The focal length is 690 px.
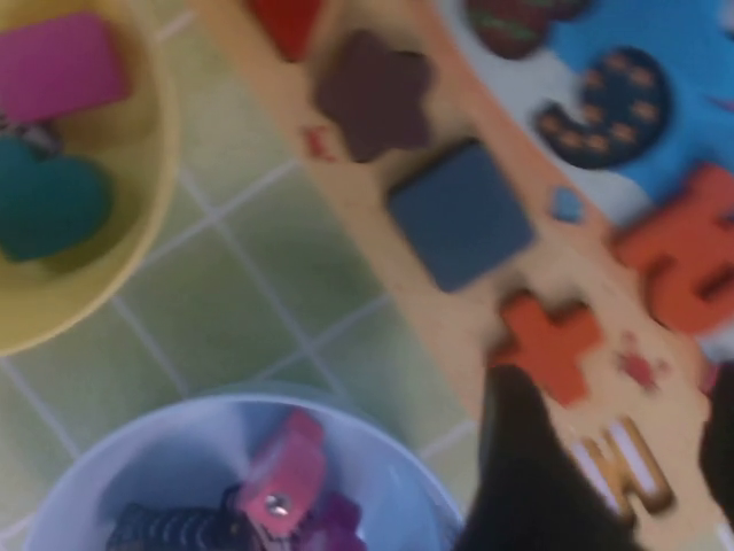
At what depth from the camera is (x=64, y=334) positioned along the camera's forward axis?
213 millimetres

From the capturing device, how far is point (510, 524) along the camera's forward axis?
2.40 inches

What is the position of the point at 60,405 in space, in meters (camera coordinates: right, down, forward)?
(-0.092, 0.038, 0.216)

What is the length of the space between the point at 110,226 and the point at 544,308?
0.424ft

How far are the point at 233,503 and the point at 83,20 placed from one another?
0.473 feet

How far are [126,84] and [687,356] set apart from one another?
0.598 ft

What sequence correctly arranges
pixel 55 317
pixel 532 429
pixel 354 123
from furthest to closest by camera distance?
pixel 354 123
pixel 55 317
pixel 532 429

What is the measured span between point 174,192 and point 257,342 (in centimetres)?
5.2

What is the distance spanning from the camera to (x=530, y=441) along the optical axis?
0.084m

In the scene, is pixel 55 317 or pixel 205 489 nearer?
pixel 55 317

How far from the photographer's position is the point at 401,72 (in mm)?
195

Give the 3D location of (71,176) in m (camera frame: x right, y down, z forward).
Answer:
(-0.080, -0.030, 0.196)

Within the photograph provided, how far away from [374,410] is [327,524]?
36mm

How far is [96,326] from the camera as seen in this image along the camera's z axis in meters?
0.212

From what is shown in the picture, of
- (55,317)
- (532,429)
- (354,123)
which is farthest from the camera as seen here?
(354,123)

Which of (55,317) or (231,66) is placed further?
(231,66)

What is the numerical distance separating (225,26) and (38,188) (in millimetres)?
69

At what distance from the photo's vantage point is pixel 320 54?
19.7 centimetres

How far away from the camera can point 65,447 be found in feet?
0.716

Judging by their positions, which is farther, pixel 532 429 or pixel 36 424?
pixel 36 424

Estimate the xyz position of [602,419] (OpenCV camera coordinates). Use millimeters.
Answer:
(76, 42, 216)

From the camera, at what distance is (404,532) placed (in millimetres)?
217

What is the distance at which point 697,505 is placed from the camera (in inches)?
8.74
